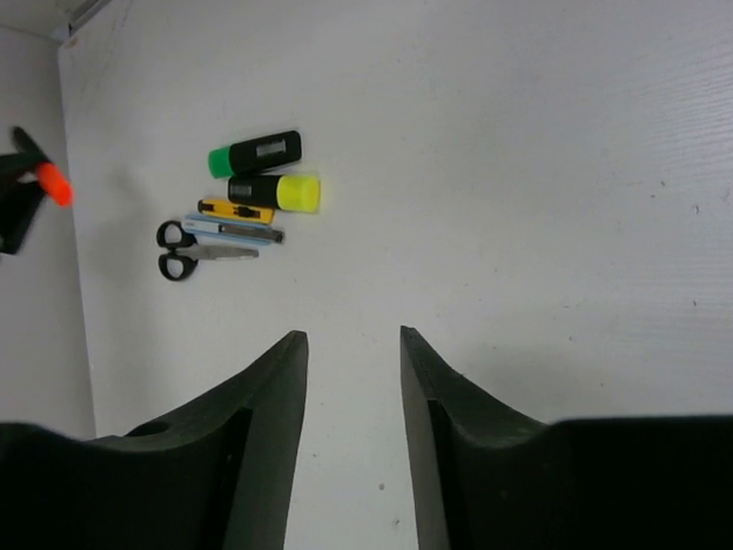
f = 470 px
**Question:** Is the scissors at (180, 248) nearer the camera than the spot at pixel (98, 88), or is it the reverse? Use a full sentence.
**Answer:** Of the two, the scissors at (180, 248) and the spot at pixel (98, 88), the one nearest the camera is the scissors at (180, 248).

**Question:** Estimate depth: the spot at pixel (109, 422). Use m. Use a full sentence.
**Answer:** The spot at pixel (109, 422) lies at roughly 0.645 m from the camera.

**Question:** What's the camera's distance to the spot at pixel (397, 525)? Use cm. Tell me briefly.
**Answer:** The spot at pixel (397, 525) sits 34.0 cm from the camera.

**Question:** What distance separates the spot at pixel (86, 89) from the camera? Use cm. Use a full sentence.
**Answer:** The distance from the camera to the spot at pixel (86, 89) is 60.3 cm.

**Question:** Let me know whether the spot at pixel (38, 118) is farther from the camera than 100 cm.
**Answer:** no

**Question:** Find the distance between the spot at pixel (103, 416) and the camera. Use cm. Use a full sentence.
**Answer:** The estimated depth of the spot at pixel (103, 416) from the camera is 65.5 cm.

